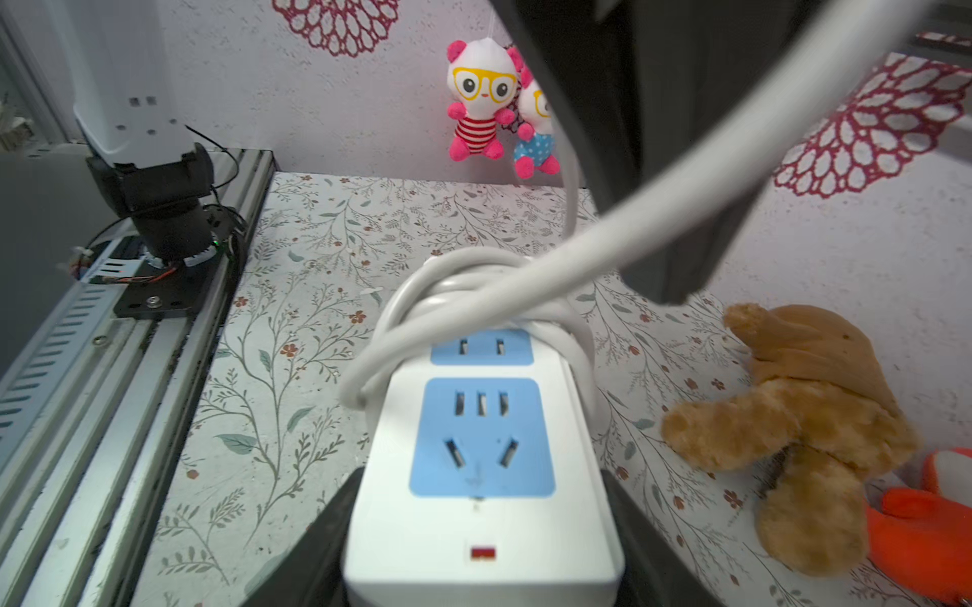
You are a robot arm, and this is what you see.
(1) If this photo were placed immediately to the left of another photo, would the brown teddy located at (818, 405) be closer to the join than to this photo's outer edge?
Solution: yes
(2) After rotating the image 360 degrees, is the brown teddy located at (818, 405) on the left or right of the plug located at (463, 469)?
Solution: right
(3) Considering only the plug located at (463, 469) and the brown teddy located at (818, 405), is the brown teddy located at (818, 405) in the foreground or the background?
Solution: the background
